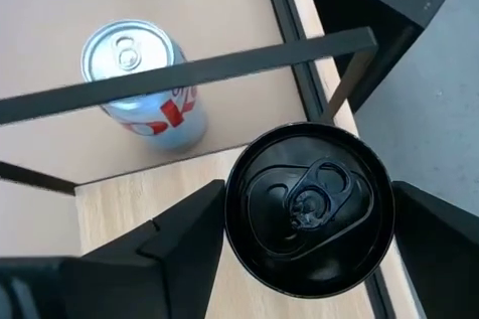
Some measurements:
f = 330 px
What about the can at x=130, y=47, within 8.4 cm of the jaw tips? Answer: No
